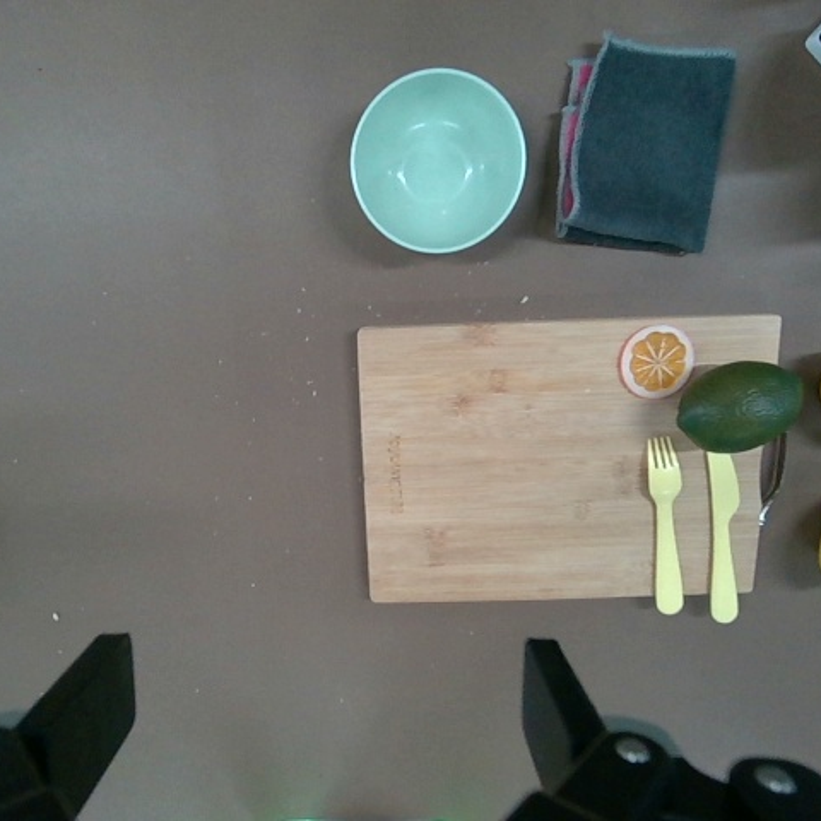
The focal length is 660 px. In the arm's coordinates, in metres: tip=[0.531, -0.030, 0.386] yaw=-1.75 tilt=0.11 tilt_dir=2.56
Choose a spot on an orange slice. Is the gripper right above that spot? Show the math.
Orange slice: pixel (655, 361)
Where the gripper would land: (380, 387)
Offset right in the image: about 0.215 m
Offset up in the image: about 0.021 m
Image right, in the arm's axes = (cos(yaw), sin(yaw)) = (cos(-1.75), sin(-1.75)) = (-0.178, -0.984)
Image up, in the arm's axes = (-sin(yaw), cos(yaw)) = (0.984, -0.178)
Move = offset right * image right + offset up * image up = 0.215 * (-0.178, -0.984) + 0.021 * (0.984, -0.178) = (-0.018, -0.215) m
Goal = tip + move = (0.531, -0.030) + (-0.018, -0.215) = (0.513, -0.245) m
Length of the move = sqrt((-0.018)^2 + (-0.215)^2) = 0.216 m
Lined up (within 0.02 m)? 0.216 >= 0.02, so no
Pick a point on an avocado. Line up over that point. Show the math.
Avocado: pixel (741, 404)
Where the gripper would land: (380, 387)
Offset right in the image: about 0.257 m
Offset up in the image: about -0.002 m
Image right, in the arm's axes = (cos(yaw), sin(yaw)) = (cos(-1.75), sin(-1.75)) = (-0.178, -0.984)
Image up, in the arm's axes = (-sin(yaw), cos(yaw)) = (0.984, -0.178)
Move = offset right * image right + offset up * image up = 0.257 * (-0.178, -0.984) + (-0.002) * (0.984, -0.178) = (-0.048, -0.253) m
Goal = tip + move = (0.531, -0.030) + (-0.048, -0.253) = (0.483, -0.283) m
Length of the move = sqrt((-0.048)^2 + (-0.253)^2) = 0.258 m
Lined up before the move (within 0.02 m)? 0.258 >= 0.02, so no
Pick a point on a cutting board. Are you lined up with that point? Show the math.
Cutting board: pixel (568, 455)
Where the gripper would land: (380, 387)
Offset right in the image: about 0.153 m
Offset up in the image: about -0.057 m
Image right, in the arm's axes = (cos(yaw), sin(yaw)) = (cos(-1.75), sin(-1.75)) = (-0.178, -0.984)
Image up, in the arm's axes = (-sin(yaw), cos(yaw)) = (0.984, -0.178)
Move = offset right * image right + offset up * image up = 0.153 * (-0.178, -0.984) + (-0.057) * (0.984, -0.178) = (-0.083, -0.140) m
Goal = tip + move = (0.531, -0.030) + (-0.083, -0.140) = (0.448, -0.170) m
Length of the move = sqrt((-0.083)^2 + (-0.140)^2) = 0.163 m
Lined up (within 0.02 m)? 0.163 >= 0.02, so no
